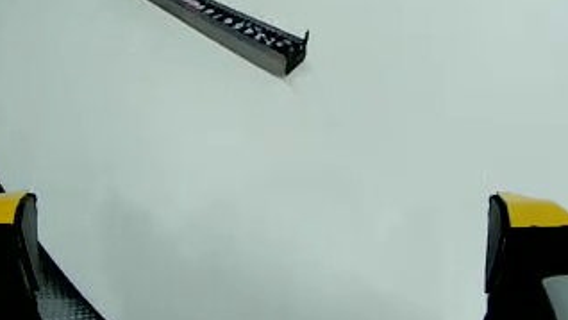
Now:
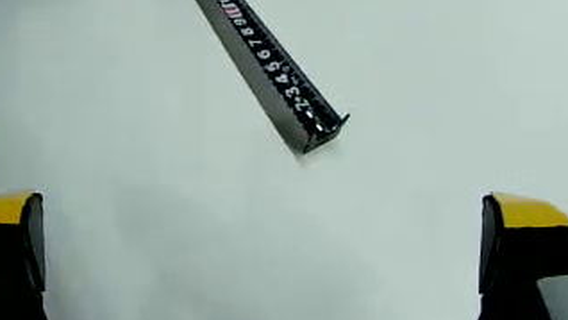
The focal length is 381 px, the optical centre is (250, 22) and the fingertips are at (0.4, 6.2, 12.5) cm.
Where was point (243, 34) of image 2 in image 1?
[207, 14]
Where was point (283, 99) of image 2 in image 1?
[254, 43]
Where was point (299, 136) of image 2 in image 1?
[275, 65]
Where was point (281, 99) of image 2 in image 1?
[252, 44]
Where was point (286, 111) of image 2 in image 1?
[259, 51]
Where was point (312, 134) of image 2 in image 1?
[288, 57]
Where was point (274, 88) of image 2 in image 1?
[245, 39]
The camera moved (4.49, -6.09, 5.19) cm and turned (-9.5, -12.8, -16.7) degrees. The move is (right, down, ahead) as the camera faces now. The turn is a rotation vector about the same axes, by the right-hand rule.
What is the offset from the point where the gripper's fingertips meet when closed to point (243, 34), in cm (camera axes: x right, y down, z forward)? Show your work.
Match in image 1: (207, 14)
Lens distortion: small
With the camera's turn undone = (207, 14) rotated by (9.5, 12.8, 16.7) degrees = (305, -49)
Parallax in y = -49 − 34 = -83 px
Pixels from centre = -49 − 22 = -71 px
Depth = (focal length × move down − pixels from centre × move ahead) / parallax = (381 × (-6.09) − (-71) × 5.19) / (-83) = (-2320.29 − (-368.49)) / (-83) = -1951.8 / (-83) = 23.5 cm
Right of the camera = (x − centre x) × depth / focal length = (243 − 250) × 23.5 / 381 = -0.4 cm
Down from the camera = (y − centre y) × depth / focal length = (34 − 22) × 23.5 / 381 = 0.7 cm
From the fingertips = (right, down, depth) − fingertips = (-0.4, 0.7, 23.5) − (0.4, 6.2, 12.5) = (-0.8, -5.5, 11.0) cm
Between the fingers? no
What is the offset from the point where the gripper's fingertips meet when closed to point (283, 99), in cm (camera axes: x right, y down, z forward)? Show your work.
Match in image 1: (254, 43)
Lens distortion: small
With the camera's turn undone = (254, 43) rotated by (9.5, 12.8, 16.7) degrees = (343, -7)
Parallax in y = -7 − 99 = -106 px
Pixels from centre = -7 − 22 = -29 px
Depth = (focal length × move down − pixels from centre × move ahead) / parallax = (381 × (-6.09) − (-29) × 5.19) / (-106) = (-2320.29 − (-150.51)) / (-106) = -2169.78 / (-106) = 20.5 cm
Right of the camera = (x − centre x) × depth / focal length = (283 − 250) × 20.5 / 381 = 1.8 cm
Down from the camera = (y − centre y) × depth / focal length = (99 − 22) × 20.5 / 381 = 4.1 cm
From the fingertips = (right, down, depth) − fingertips = (1.8, 4.1, 20.5) − (0.4, 6.2, 12.5) = (1.4, -2.1, 8.0) cm
Between the fingers? no
